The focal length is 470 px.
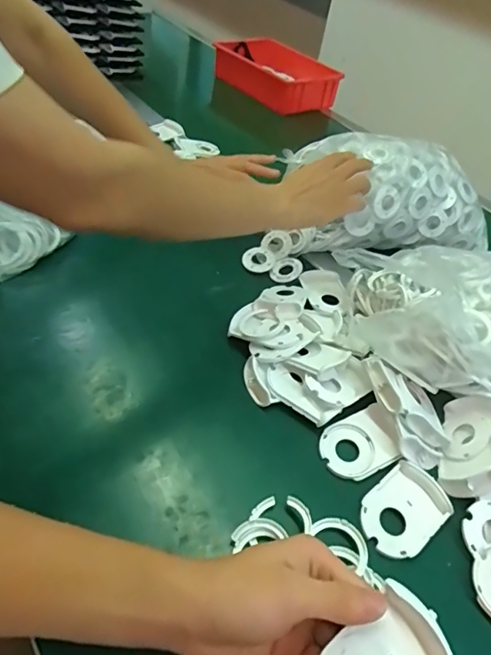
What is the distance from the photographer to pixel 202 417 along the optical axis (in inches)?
18.52

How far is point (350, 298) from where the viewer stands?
58.2 centimetres

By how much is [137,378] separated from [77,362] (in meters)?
0.063

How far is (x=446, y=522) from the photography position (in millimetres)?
418

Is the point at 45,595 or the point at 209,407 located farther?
the point at 209,407

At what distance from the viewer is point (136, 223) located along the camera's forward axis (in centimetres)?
36.6

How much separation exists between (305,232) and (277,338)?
21.1 cm

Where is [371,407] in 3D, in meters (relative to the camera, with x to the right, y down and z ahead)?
(0.132, 0.081, 0.490)

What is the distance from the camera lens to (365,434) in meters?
0.473

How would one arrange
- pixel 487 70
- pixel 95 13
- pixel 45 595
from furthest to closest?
1. pixel 487 70
2. pixel 95 13
3. pixel 45 595

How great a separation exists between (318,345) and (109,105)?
45.2 centimetres

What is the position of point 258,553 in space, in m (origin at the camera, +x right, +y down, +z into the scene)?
(0.009, 0.138, 0.309)

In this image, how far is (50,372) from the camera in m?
0.481

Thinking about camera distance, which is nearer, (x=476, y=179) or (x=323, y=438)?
(x=323, y=438)

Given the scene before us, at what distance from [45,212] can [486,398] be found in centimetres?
44.4

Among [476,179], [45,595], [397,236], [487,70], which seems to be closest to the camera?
[45,595]

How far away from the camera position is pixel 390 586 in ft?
0.984

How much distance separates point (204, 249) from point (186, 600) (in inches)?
17.58

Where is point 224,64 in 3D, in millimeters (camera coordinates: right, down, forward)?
(-56, -701, 1186)

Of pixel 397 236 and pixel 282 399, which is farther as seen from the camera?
pixel 397 236

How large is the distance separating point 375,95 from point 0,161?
1815 millimetres

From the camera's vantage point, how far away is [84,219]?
34.0 centimetres

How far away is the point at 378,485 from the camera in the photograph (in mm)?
437
